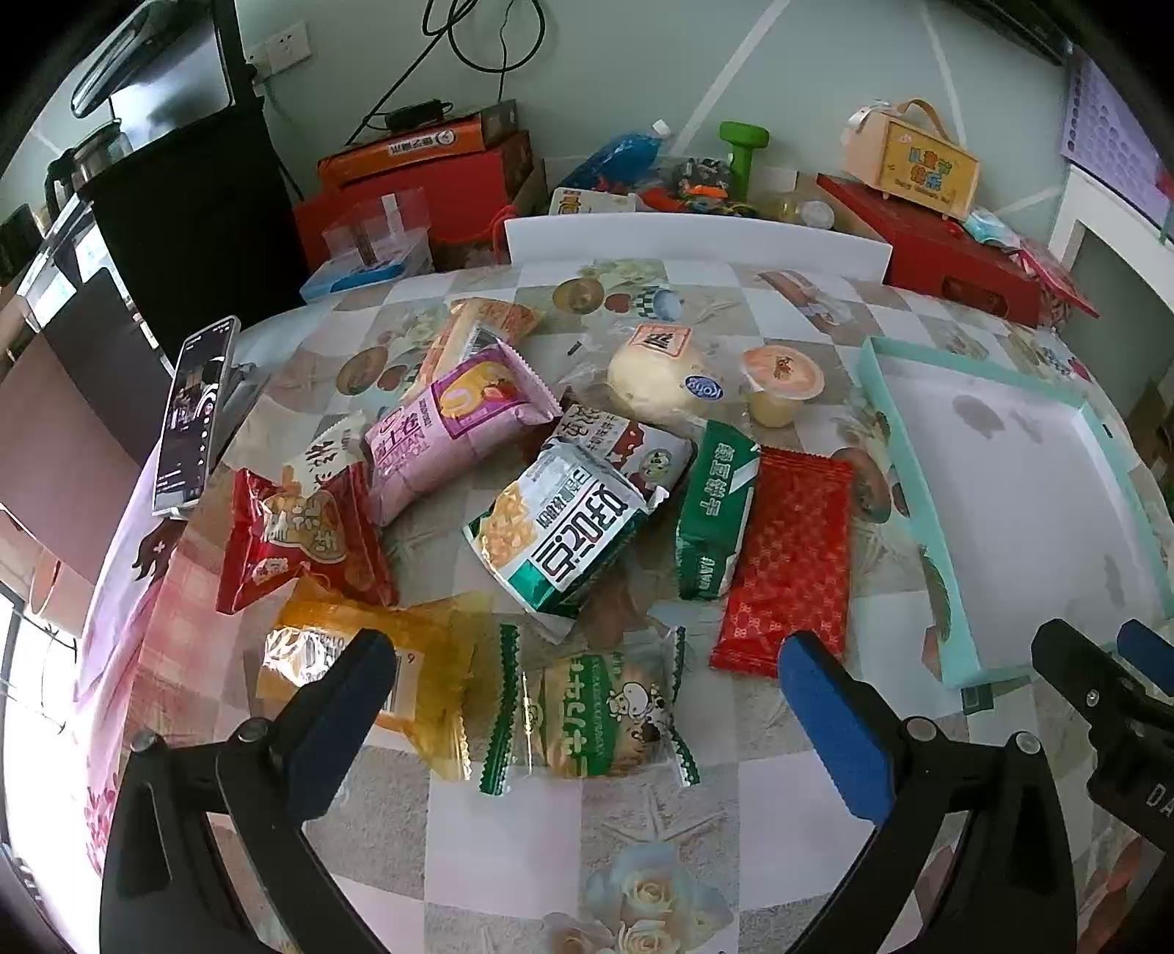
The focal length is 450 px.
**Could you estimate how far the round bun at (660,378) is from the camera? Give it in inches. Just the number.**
8.4

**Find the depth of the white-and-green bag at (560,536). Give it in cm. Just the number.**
17.4

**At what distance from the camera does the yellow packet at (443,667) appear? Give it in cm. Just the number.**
14.5

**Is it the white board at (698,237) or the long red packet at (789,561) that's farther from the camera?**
white board

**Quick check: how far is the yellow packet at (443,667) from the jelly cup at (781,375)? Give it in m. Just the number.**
0.212

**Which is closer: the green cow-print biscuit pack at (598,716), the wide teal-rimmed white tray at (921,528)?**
green cow-print biscuit pack

